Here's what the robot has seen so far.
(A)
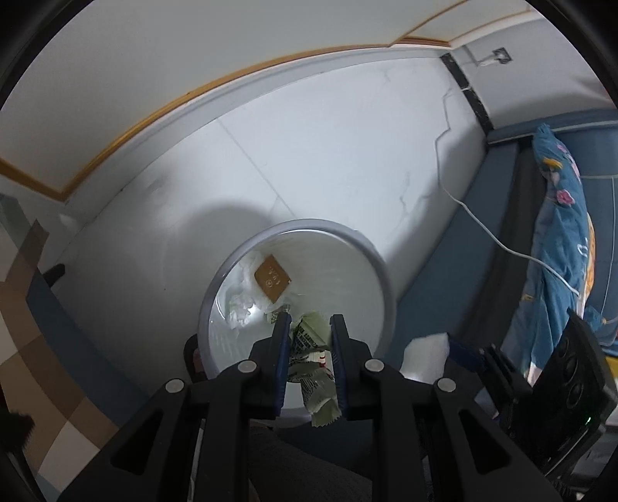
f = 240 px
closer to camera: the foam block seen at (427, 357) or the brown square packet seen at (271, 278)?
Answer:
the foam block
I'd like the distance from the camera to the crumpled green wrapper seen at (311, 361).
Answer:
4.7 inches
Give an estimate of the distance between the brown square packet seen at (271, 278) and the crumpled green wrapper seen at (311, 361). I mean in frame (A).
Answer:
10.9 inches
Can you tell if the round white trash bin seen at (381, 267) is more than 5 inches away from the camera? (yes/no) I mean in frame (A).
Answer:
yes
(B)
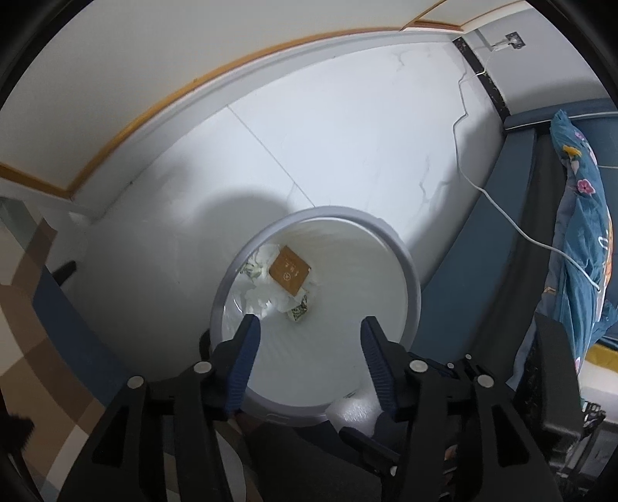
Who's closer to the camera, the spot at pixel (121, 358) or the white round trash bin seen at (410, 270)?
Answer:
the white round trash bin seen at (410, 270)
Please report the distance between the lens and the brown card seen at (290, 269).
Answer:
14.8 inches
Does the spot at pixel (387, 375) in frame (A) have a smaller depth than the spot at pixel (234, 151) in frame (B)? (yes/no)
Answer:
yes
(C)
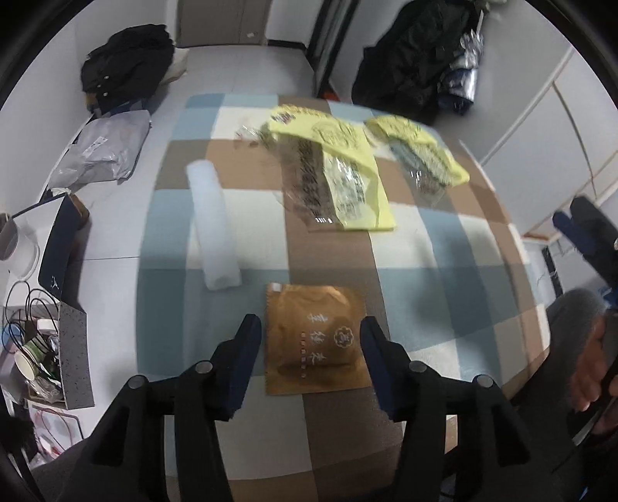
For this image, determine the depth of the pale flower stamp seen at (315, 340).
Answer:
4.9 inches
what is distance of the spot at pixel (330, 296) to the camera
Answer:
5.4 inches
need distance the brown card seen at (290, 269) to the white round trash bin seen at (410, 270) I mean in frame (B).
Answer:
8.0 inches
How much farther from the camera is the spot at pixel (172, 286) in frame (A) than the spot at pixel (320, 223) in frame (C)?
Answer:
7.7 inches
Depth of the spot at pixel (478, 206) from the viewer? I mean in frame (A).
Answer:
21.2 inches
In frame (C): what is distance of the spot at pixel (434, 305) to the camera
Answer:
6.3 inches
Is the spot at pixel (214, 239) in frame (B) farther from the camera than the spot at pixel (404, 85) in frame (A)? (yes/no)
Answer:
no
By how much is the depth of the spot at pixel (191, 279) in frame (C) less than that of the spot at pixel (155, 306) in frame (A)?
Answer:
8.3 inches
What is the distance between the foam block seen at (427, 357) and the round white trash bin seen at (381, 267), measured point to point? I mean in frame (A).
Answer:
5.1 inches
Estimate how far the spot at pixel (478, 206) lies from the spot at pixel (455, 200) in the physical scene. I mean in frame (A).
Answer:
3.7 inches
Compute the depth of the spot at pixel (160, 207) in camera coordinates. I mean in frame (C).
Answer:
5.4 inches
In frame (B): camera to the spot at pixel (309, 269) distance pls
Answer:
15.0 inches
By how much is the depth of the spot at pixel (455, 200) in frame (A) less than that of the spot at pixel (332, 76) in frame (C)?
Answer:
13.6 inches
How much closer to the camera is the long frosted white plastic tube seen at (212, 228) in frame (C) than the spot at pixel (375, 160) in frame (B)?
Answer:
13.5 inches
